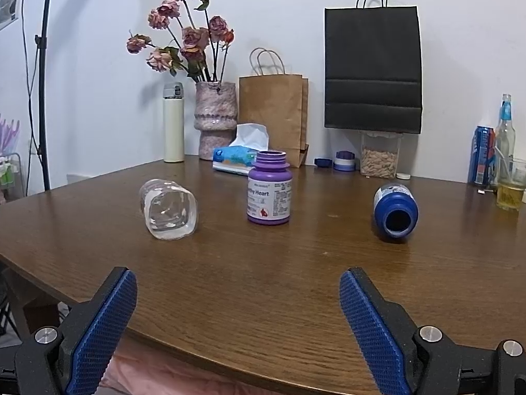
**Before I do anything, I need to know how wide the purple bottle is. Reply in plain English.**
The real width of the purple bottle is roughly 61 mm.

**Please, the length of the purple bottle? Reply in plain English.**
The estimate for the length of the purple bottle is 103 mm.

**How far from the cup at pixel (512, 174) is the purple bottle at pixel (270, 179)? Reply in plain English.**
From the purple bottle at pixel (270, 179) to the cup at pixel (512, 174) it is 585 mm.

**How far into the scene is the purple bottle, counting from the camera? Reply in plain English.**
The distance between the lens and the purple bottle is 436 mm.

